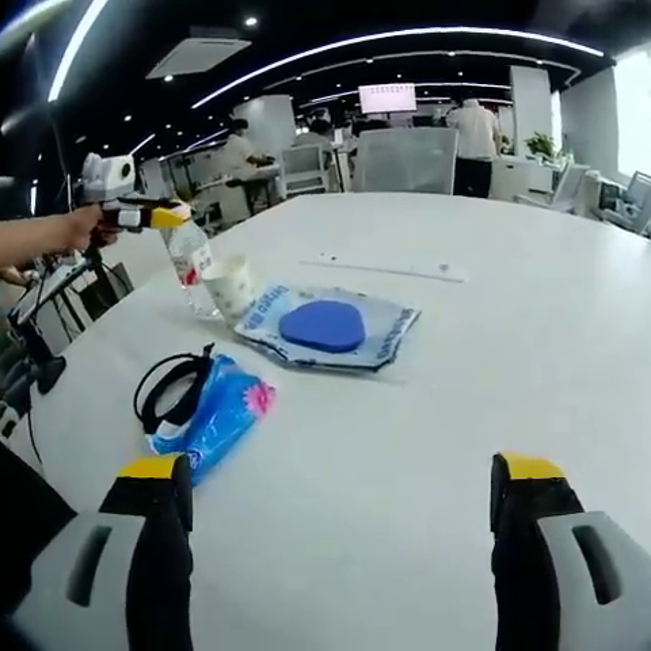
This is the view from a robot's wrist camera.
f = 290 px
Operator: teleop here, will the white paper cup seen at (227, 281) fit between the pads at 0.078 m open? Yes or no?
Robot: yes
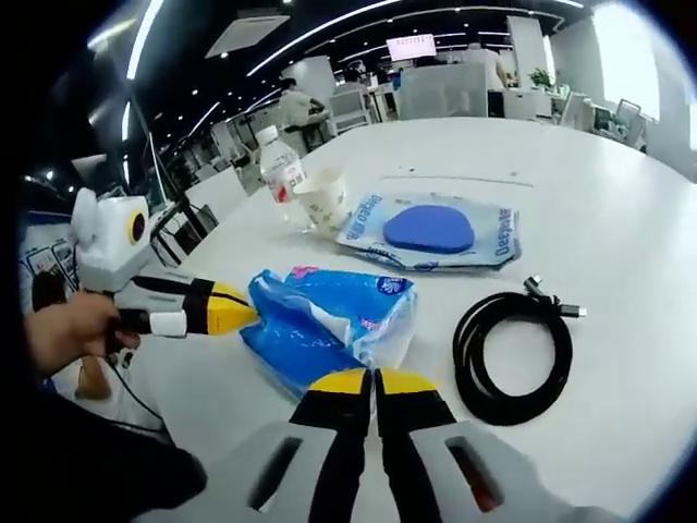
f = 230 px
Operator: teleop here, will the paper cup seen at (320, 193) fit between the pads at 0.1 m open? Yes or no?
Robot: yes
